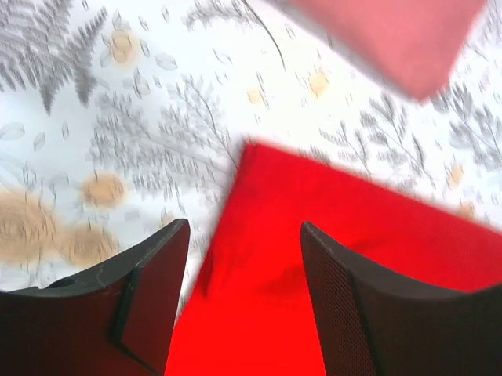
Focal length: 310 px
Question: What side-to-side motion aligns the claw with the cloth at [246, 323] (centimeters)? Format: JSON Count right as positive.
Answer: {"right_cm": 0.3}

